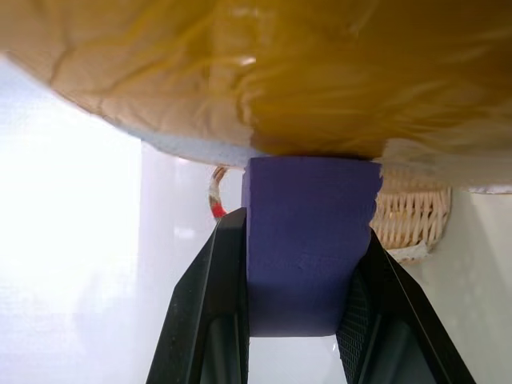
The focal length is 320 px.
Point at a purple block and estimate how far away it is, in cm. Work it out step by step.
Location: (310, 206)
Edge pixels: (247, 246), (367, 246)
Apparent span = 367 - 247 = 120 px
Actual span ≈ 2.6 cm
Distance = focal length * actual span / apparent span = 320 * 2.6 / 120 = 6.9 cm
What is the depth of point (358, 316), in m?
0.07
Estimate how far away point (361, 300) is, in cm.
6.5
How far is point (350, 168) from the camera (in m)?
0.06
